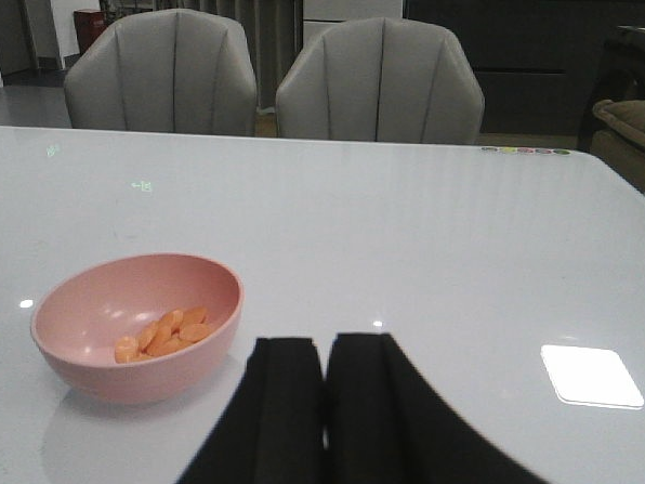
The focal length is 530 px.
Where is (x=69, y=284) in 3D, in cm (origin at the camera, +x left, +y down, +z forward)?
(17.7, 3.0, 37.4)

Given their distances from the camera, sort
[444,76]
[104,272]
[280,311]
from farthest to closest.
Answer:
[444,76] > [280,311] > [104,272]

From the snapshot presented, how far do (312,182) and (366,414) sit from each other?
0.646 m

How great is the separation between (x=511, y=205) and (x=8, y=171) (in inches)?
26.73

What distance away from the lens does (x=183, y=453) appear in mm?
318

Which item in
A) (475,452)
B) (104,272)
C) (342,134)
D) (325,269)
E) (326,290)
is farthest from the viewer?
(342,134)

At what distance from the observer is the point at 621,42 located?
6.285 feet

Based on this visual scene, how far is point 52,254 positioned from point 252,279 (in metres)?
0.207

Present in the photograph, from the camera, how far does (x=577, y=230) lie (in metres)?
0.610

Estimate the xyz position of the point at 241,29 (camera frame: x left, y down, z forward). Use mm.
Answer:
(206, -542, 1351)

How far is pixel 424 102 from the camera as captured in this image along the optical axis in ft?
4.174

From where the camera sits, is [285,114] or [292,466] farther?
[285,114]

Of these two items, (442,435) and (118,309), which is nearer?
(442,435)

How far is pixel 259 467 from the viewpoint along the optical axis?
78 mm

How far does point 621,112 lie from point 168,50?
124.7 centimetres

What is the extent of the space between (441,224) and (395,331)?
0.221 meters

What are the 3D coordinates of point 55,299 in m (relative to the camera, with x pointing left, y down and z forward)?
(0.181, 0.039, 0.361)

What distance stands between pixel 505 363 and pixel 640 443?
94 millimetres

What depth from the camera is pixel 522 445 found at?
333 mm

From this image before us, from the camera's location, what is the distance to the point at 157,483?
300 millimetres

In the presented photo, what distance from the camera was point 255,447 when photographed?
8.2 cm

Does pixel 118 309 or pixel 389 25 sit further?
pixel 389 25

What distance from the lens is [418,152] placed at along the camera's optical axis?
2.790 feet
